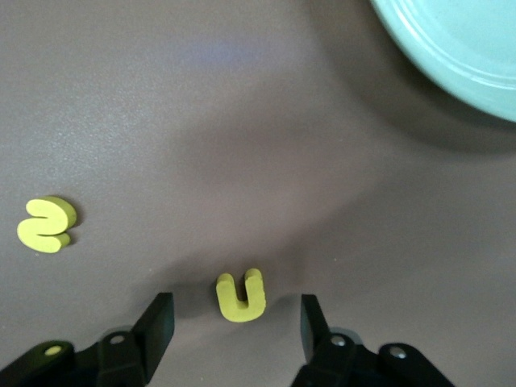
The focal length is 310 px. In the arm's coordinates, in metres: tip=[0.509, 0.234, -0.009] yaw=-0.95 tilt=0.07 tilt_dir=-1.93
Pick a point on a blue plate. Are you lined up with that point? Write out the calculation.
Blue plate: at (459, 40)
Going straight down, the gripper lands at: (239, 308)
Error right in the image ≈ 0.100 m
Error up in the image ≈ 0.129 m
Image right, in the arm's axes = (cos(yaw), sin(yaw)) = (cos(-0.95), sin(-0.95)) = (0.582, -0.813)
Image up, in the arm's axes = (-sin(yaw), cos(yaw)) = (0.813, 0.582)
Move = error right × image right + error up × image up = 0.100 × (0.582, -0.813) + 0.129 × (0.813, 0.582) = (0.163, -0.006) m
Goal = tip + move = (0.509, 0.234) + (0.163, -0.006) = (0.672, 0.228) m
Length of the move = √(0.163² + (-0.006)²) = 0.163 m
Lined up (within 0.02 m)? 0.163 ≥ 0.02, so no
